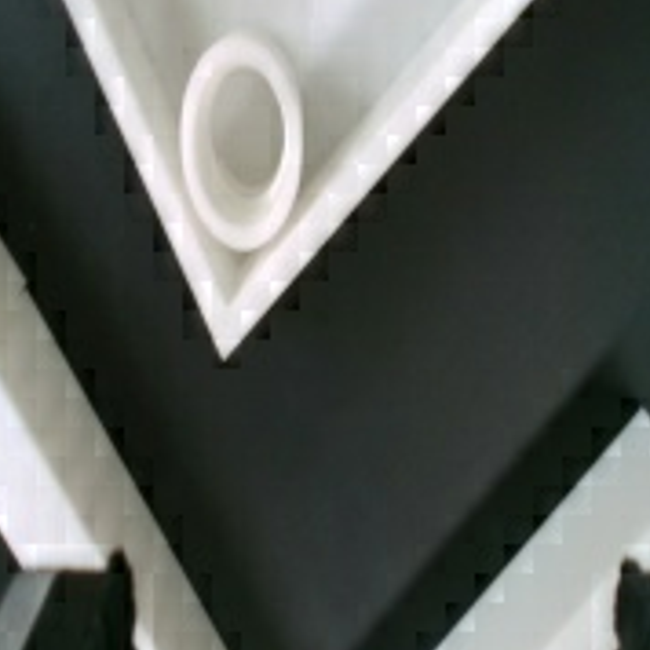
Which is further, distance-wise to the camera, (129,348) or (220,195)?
(129,348)

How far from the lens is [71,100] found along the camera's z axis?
0.181m

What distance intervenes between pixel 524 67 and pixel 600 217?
0.040m

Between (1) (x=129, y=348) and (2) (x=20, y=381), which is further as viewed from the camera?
(1) (x=129, y=348)

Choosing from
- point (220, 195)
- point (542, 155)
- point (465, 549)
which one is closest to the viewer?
point (220, 195)

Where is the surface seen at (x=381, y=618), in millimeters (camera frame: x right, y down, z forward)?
(21, 62, 216)

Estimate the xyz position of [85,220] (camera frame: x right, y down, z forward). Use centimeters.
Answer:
(-7.7, -1.9, 18.8)

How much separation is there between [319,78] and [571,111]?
3.20 inches

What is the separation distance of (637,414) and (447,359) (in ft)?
0.224

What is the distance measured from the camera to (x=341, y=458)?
0.204 metres

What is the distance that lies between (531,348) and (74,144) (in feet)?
0.509

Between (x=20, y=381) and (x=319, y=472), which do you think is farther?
(x=319, y=472)

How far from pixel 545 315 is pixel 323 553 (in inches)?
3.60

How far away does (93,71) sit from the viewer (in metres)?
0.180

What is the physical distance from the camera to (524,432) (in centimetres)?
20.4

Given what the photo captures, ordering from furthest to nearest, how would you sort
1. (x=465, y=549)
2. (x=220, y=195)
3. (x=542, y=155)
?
(x=465, y=549) > (x=542, y=155) > (x=220, y=195)

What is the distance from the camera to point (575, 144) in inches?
7.32

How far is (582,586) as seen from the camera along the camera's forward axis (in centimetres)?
18.7

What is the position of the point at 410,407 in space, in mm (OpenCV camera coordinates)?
(30, 16, 201)

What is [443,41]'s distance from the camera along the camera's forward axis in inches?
6.24

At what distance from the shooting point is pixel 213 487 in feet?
0.674

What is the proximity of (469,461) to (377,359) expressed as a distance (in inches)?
1.57

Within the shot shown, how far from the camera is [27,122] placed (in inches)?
7.18
